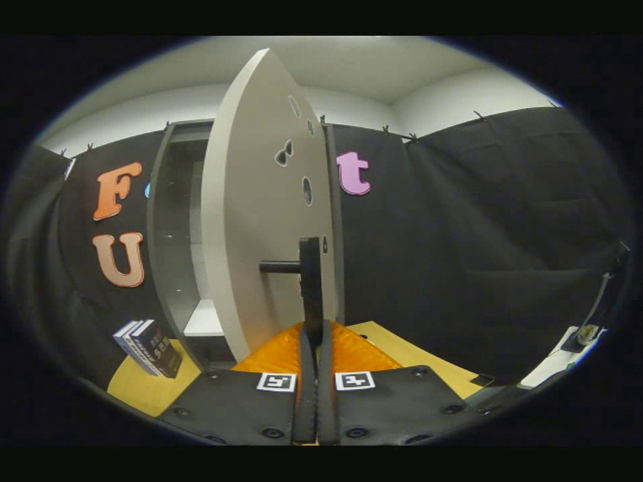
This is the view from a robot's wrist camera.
Pixel (339, 114) is farther from the camera than pixel (453, 323) by 1058 mm.
Pixel (476, 213) is farther from the camera than pixel (463, 383) by 528 mm.
Pixel (420, 224) is farther from the camera than the small box at (149, 347) by 784 mm.
